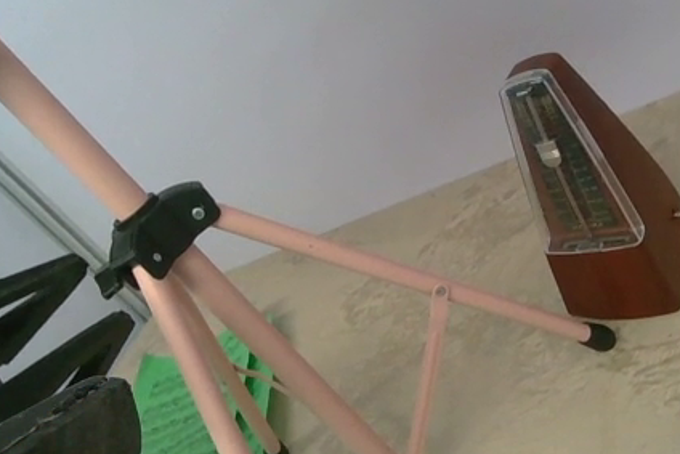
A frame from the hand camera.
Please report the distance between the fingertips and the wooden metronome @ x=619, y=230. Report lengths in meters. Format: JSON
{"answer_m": 0.378}
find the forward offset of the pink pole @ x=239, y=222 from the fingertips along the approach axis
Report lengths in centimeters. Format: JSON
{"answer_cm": 22.0}
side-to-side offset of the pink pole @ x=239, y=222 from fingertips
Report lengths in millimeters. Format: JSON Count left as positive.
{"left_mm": 96}
